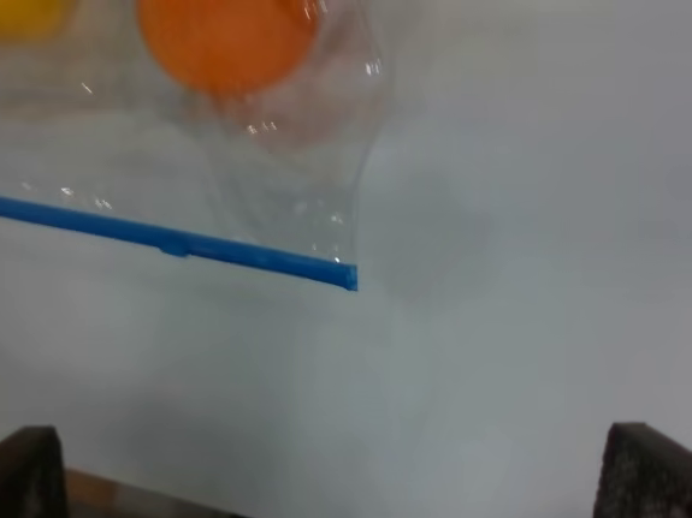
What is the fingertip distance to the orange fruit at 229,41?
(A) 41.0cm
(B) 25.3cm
B
